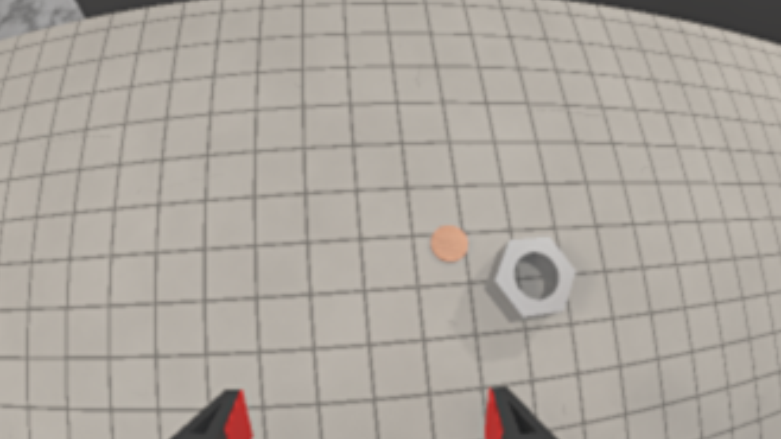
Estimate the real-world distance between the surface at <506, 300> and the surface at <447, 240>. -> About 0.045 m
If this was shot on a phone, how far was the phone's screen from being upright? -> About 69°
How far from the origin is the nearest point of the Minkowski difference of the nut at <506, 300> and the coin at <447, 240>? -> About 0.016 m
